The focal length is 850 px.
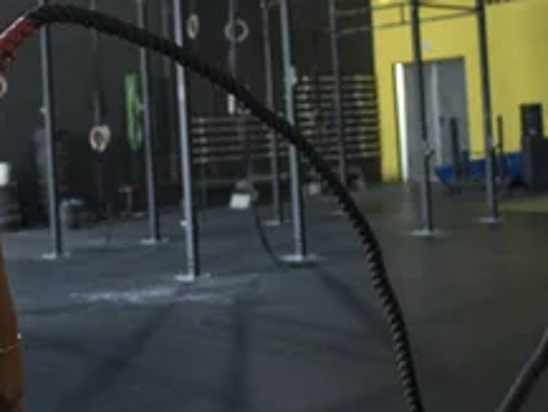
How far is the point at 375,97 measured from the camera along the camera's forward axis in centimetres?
1186

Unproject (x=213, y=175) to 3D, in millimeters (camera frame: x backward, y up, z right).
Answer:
(-9811, 349, -705)

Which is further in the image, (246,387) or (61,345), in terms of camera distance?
(61,345)

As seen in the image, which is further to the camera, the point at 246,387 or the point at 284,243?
the point at 284,243

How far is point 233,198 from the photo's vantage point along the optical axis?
9545 mm

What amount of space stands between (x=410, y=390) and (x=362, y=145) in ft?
31.5

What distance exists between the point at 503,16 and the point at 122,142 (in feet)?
16.3

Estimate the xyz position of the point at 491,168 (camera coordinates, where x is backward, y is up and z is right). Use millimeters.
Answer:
(-7516, 339, 1730)

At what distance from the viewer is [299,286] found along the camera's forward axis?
484 cm

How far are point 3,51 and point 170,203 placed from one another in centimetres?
845

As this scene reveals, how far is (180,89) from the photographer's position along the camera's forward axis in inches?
199

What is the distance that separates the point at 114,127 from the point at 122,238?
2.32 metres

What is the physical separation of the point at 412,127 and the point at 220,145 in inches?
129

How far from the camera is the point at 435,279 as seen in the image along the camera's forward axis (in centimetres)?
502

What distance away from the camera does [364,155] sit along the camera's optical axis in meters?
11.6

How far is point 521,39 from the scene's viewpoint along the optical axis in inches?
421

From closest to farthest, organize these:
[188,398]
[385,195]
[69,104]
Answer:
[188,398], [69,104], [385,195]

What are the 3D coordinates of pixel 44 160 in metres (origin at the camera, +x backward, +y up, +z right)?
(-7.75, 0.41, -2.14)

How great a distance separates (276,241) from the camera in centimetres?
658

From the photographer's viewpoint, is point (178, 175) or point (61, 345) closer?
point (61, 345)

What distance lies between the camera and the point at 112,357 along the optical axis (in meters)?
3.43

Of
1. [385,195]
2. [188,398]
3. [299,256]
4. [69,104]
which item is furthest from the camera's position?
[385,195]

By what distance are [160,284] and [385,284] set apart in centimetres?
329
